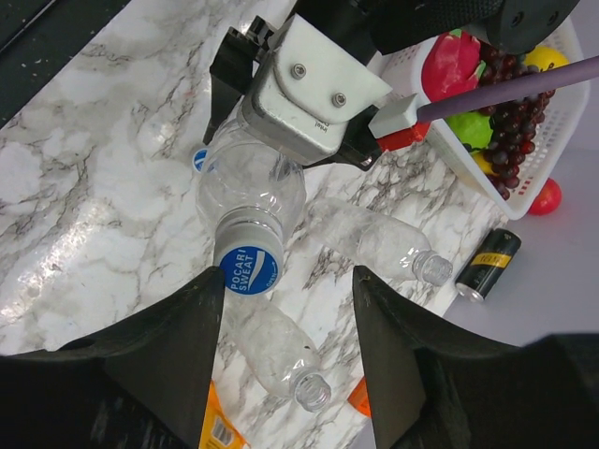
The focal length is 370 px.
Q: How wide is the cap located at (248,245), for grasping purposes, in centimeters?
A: 2.8 centimeters
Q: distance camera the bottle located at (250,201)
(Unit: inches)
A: 6.8 inches
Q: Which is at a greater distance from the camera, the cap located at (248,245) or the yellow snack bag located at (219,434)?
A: The yellow snack bag
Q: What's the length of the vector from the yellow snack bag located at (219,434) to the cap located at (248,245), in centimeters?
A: 39.1 centimeters
